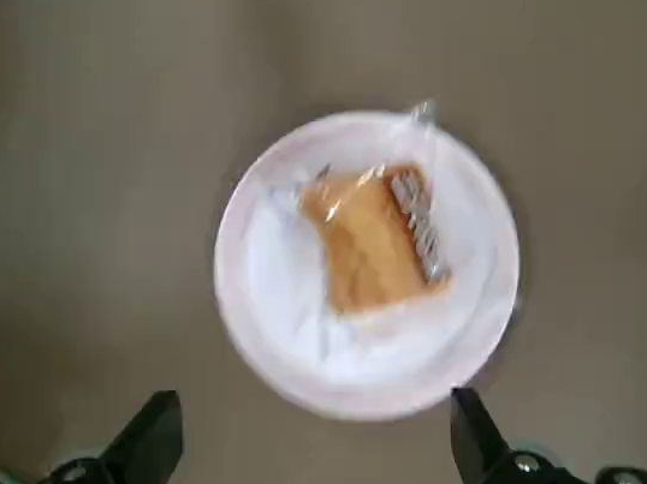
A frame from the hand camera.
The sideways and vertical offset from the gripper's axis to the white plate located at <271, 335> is 40 mm to the left and 30 mm down.
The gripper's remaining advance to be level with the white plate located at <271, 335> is 140 mm.
